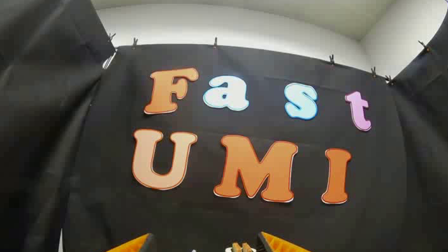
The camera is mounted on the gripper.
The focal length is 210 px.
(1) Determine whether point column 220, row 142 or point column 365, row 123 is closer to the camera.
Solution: Closer: point column 220, row 142
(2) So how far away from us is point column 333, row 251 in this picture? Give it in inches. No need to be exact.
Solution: 28 in, roughly.
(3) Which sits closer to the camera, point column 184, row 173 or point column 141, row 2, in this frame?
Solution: Point column 184, row 173 is closer.
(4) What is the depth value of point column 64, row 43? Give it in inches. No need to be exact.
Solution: Approximately 28 in.
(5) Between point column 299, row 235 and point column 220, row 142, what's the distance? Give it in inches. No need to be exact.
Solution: Straight line: 23 in.
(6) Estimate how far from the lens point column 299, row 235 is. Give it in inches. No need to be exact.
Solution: 29 in.
